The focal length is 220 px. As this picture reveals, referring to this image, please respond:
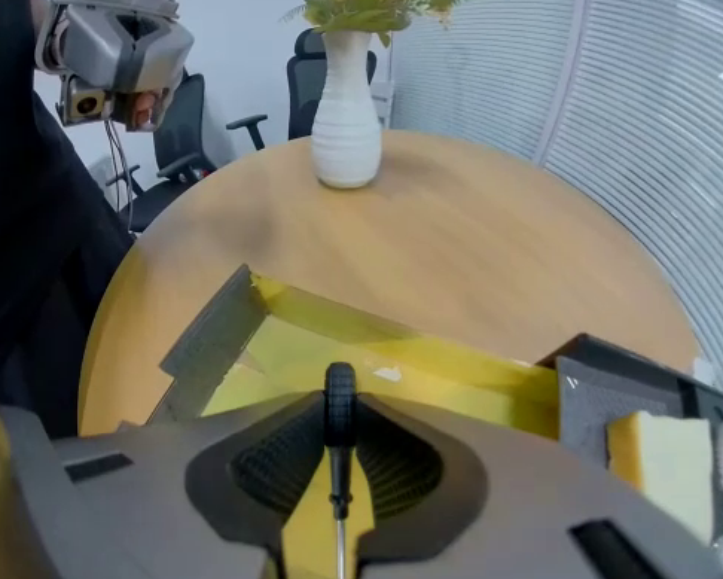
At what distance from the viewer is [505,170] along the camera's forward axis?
1.410 feet

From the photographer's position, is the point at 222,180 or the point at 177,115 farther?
the point at 177,115

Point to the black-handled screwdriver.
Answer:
[339,471]

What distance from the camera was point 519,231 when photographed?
277 mm

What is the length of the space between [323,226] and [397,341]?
0.566ft

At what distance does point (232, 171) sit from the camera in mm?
368

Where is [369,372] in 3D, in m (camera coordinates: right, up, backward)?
(0.006, -0.057, -0.149)

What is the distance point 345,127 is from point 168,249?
0.906ft

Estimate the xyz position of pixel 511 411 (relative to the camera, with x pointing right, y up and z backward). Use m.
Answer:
(0.104, -0.084, -0.130)

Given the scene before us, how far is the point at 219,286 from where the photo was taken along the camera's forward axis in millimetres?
196

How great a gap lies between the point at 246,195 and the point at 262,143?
3.450ft

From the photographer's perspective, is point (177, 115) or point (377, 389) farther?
point (177, 115)

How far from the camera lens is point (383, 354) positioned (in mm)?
155

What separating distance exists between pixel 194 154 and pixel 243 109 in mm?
714

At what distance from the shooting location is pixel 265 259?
0.220 m

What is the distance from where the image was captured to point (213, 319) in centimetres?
11.9

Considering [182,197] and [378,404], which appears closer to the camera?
[378,404]

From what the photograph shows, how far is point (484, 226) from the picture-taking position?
27.5 centimetres
